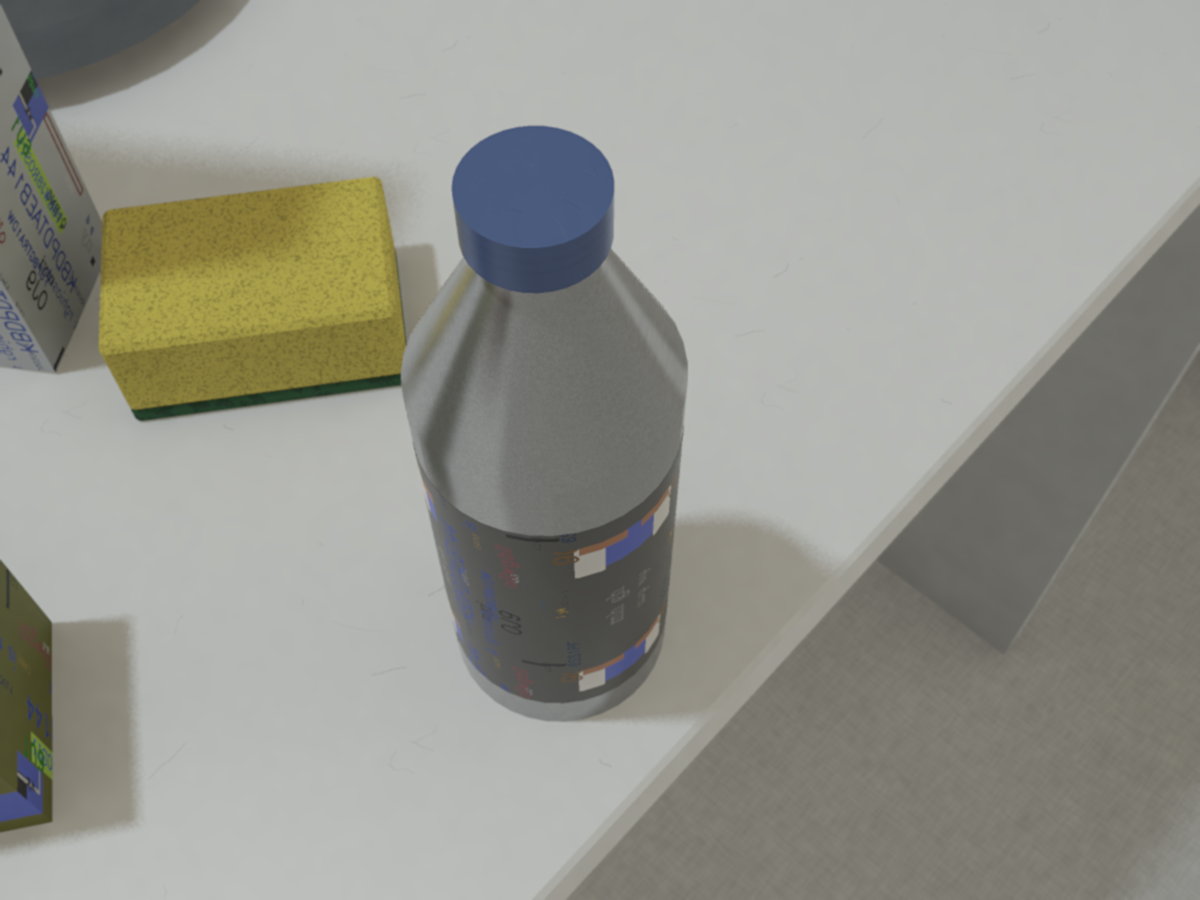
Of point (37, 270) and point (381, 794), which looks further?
point (37, 270)

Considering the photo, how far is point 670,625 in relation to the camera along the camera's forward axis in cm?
41.7

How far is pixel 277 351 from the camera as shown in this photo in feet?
1.427

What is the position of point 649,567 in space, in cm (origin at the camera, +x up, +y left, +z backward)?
(-2.9, -1.2, -34.1)

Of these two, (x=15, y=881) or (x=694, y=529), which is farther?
(x=694, y=529)

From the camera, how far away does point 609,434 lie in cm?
28.3

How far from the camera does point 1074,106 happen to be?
20.87 inches

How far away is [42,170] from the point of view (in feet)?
1.439

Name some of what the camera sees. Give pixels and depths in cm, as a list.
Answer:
- bottle (548,432): 27.8 cm

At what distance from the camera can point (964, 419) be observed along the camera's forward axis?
45.5cm

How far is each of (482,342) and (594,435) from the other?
0.030 metres

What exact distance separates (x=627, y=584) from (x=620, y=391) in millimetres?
73

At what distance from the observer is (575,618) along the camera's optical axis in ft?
1.117

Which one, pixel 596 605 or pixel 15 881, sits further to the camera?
pixel 15 881

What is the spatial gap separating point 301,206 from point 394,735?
17.5 cm

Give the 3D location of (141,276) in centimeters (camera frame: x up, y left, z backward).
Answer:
(5.5, 14.5, -43.6)

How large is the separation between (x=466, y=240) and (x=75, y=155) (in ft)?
1.065

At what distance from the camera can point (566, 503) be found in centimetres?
29.1
